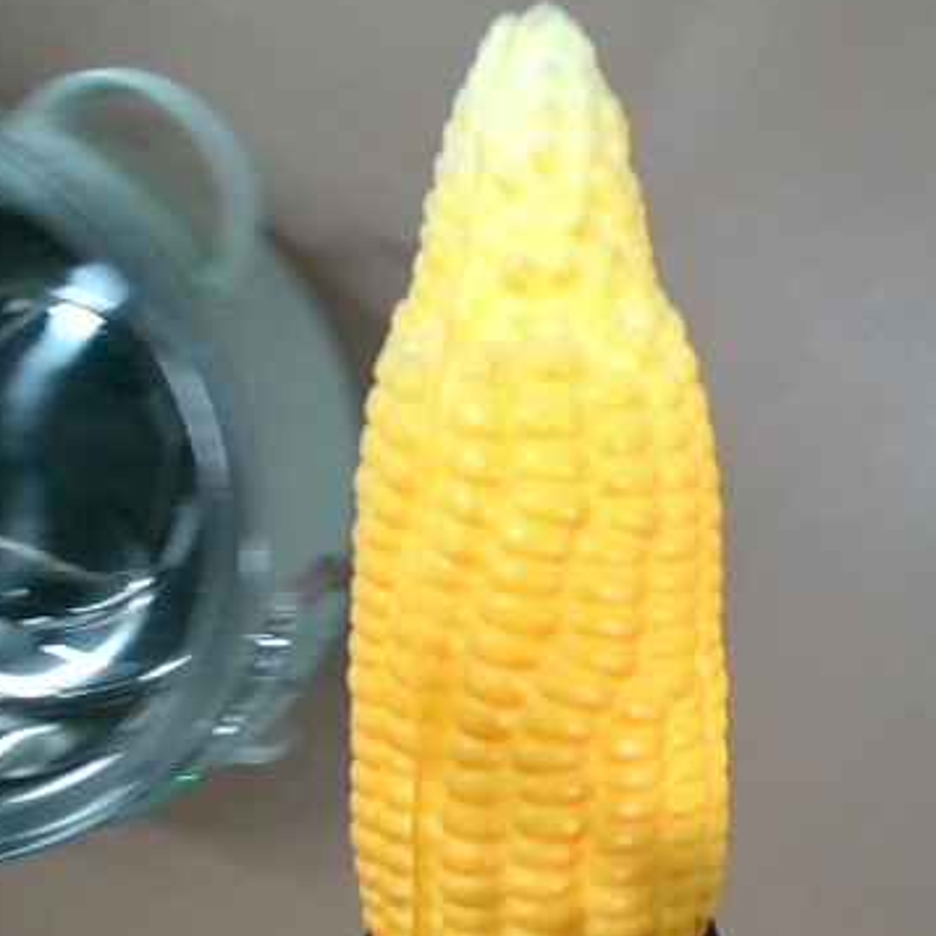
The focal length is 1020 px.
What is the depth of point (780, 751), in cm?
46.3
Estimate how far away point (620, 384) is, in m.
0.11
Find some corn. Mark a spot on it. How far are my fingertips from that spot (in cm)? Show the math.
Where the fingertips would meet: pixel (550, 924), depth ~ 16.4 cm
Corn: pixel (538, 680), depth ~ 10.9 cm
Forward = object depth - fingertip depth = 10.9 - 16.4 = -5.5 cm
Right of the fingertips ~ 0.2 cm
Down from the fingertips ~ -4.6 cm
Straight-line distance = sqrt(forward**2 + right**2 + down**2) = sqrt((-5.5)**2 + 0.2**2 + (-4.6)**2) = 7.2 cm
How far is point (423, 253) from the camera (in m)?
0.11
